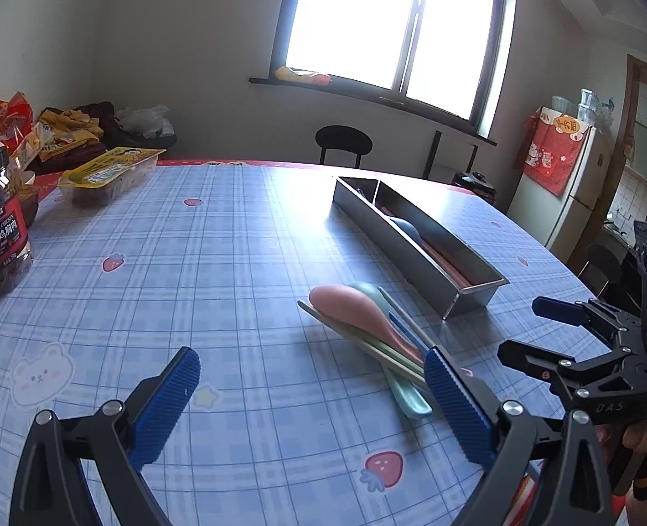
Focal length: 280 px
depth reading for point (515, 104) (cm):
138
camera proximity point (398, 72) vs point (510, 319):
point (510, 319)
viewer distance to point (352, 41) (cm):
111
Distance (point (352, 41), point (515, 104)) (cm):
121
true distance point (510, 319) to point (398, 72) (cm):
151
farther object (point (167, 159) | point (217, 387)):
point (167, 159)
